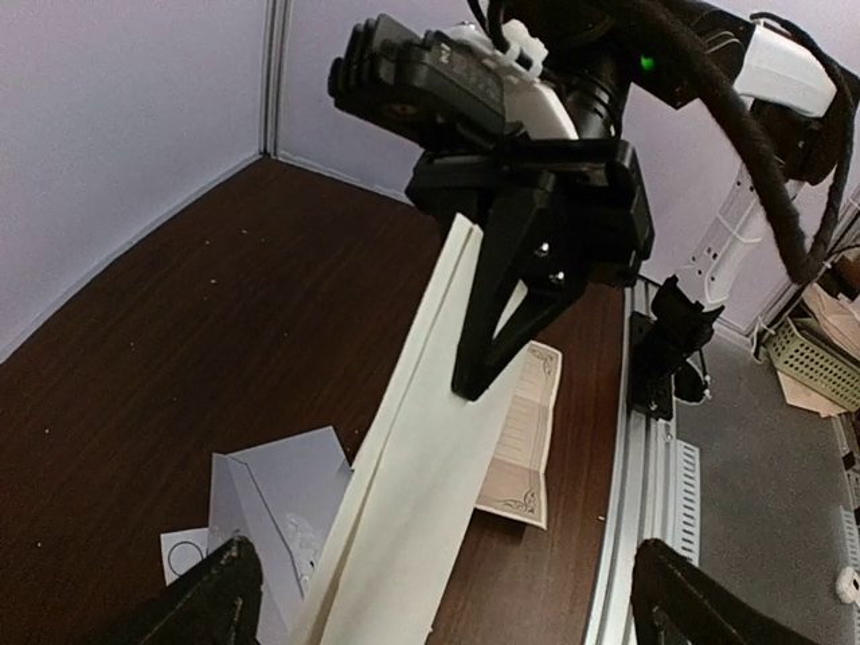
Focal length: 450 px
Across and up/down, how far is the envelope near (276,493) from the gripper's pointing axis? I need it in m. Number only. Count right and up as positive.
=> -0.154, -0.198
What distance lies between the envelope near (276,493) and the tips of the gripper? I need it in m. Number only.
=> 0.333
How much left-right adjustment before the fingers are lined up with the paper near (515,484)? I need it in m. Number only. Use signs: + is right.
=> 0.068
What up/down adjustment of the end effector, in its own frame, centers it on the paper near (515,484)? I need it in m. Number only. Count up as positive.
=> -0.221
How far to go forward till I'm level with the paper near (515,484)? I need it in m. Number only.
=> 0.266
